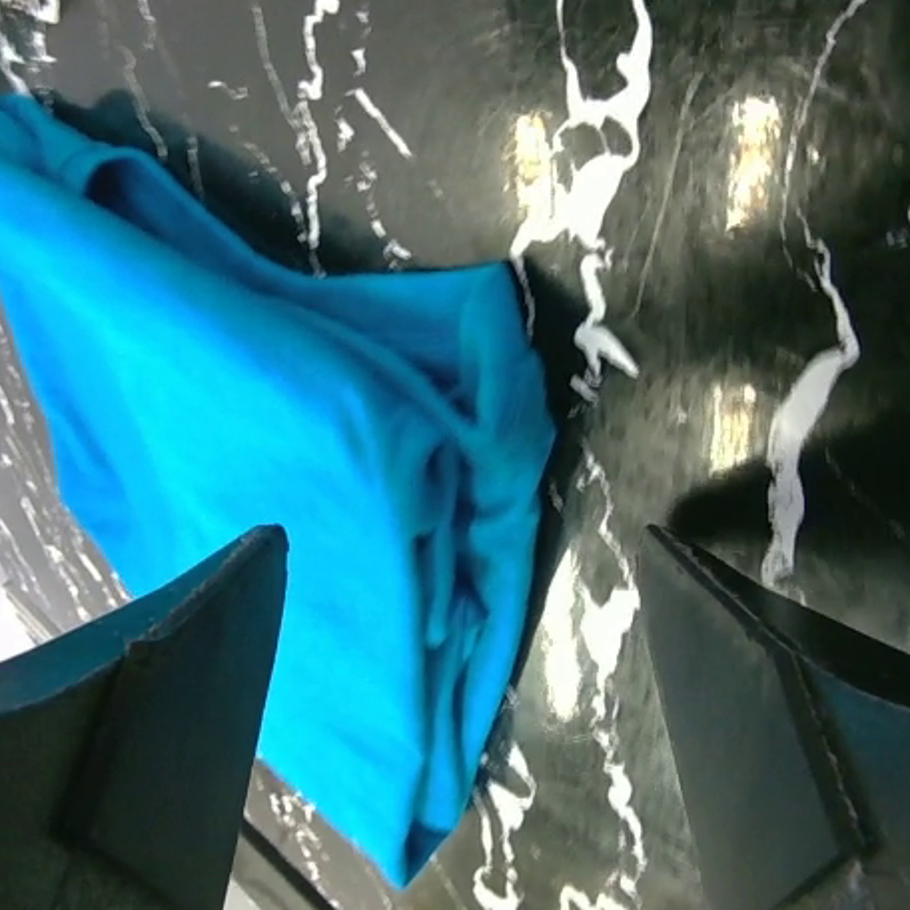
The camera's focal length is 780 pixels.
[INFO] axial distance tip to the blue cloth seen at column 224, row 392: 0.04 m
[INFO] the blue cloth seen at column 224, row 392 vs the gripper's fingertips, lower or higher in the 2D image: higher
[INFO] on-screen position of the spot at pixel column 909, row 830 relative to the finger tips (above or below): below
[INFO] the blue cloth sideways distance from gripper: 0.05 m left
